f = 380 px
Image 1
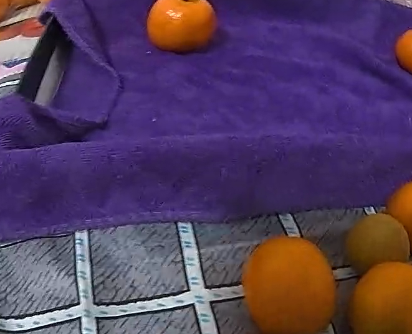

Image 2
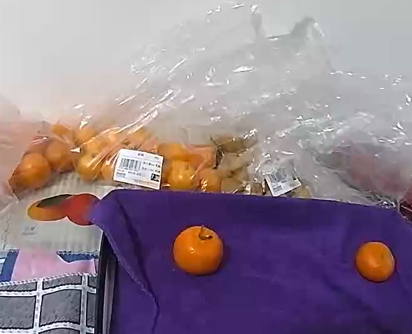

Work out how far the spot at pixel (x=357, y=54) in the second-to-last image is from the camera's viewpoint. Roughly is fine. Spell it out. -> Twenty-six centimetres.
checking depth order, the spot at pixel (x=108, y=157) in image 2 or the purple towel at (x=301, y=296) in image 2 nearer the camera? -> The purple towel at (x=301, y=296) in image 2.
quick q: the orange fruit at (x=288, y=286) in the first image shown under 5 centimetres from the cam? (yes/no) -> No.
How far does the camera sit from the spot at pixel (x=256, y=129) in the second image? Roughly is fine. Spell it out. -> Forty-four centimetres.
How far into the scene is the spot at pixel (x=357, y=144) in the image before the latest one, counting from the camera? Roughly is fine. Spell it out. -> Fifteen centimetres.
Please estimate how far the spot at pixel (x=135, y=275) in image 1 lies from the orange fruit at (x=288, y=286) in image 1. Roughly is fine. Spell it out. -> Six centimetres.
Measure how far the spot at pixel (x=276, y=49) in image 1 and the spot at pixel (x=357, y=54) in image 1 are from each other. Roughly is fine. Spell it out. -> Six centimetres.
